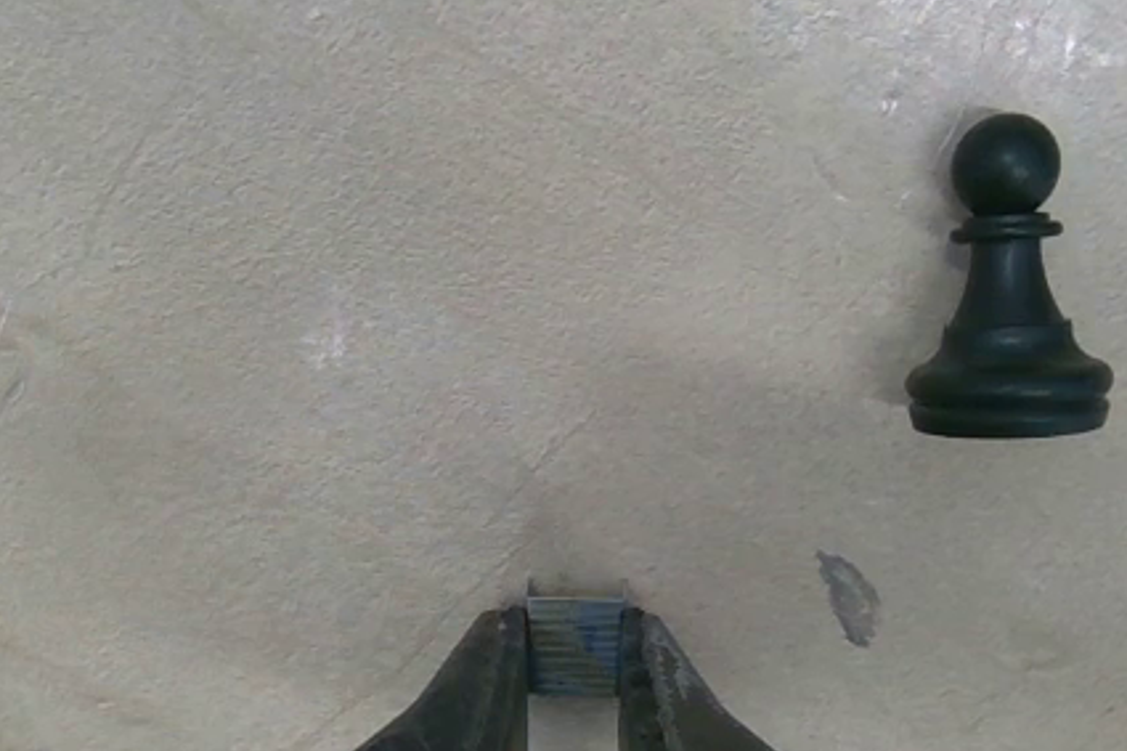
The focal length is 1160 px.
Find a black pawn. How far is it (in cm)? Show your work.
Location: (1014, 383)
Edge pixels: (1008, 115), (1008, 436)
Apparent span = 436 - 115 = 321 px
Actual span ≈ 3.3 cm
Depth = focal length · actual span / apparent span = 1160 · 3.3 / 321 = 11.9 cm
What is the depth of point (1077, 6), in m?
0.119
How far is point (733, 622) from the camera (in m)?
0.149
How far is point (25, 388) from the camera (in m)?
0.140
